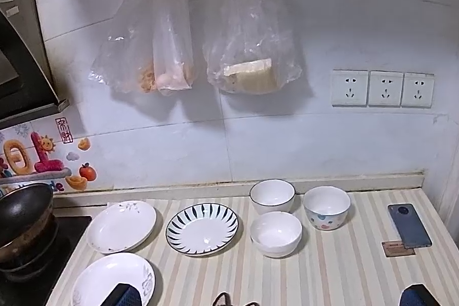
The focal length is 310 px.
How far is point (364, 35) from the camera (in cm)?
60.2
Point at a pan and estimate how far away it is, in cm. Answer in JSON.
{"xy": [17, 219], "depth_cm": 69.7}
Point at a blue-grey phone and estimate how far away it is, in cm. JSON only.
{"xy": [414, 235], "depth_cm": 67.7}
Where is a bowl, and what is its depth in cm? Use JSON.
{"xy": [327, 206], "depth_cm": 74.4}
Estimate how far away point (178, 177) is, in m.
0.83
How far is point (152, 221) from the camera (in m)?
0.77
